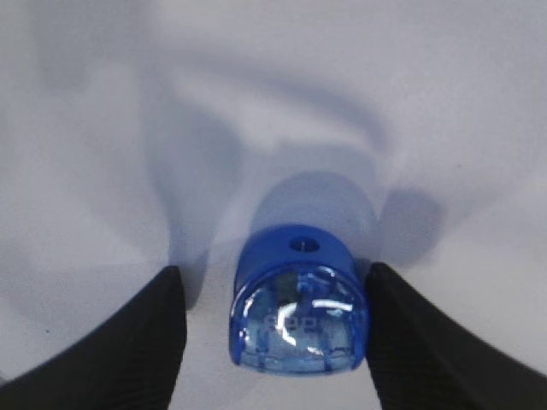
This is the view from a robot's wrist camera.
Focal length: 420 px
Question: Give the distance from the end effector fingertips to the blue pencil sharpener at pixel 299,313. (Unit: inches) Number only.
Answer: 0.7

